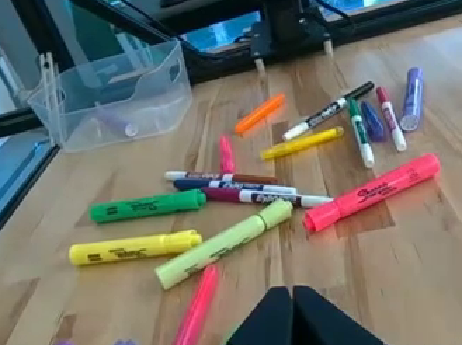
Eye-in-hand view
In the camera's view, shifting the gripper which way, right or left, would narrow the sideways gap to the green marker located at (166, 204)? left
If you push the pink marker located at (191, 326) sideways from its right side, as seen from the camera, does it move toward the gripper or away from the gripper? away from the gripper
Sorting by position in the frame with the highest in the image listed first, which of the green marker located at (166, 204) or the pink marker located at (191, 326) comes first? the green marker
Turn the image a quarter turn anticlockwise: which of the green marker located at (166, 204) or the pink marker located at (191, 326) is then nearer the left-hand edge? the green marker
